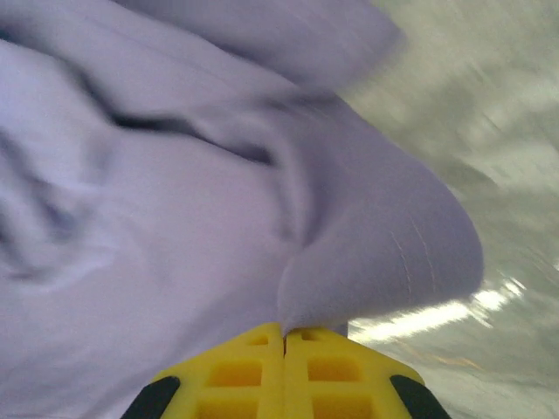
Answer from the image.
From where the camera stands, is the surface at x=58, y=102 or the surface at x=96, y=286 closer? The surface at x=58, y=102.
What's the depth of the surface at x=128, y=320 in this frame? Report lengths in m. About 0.249 m.
Which lies at a shorter distance from the camera: the surface at x=120, y=275 or the surface at x=520, y=167? The surface at x=520, y=167.
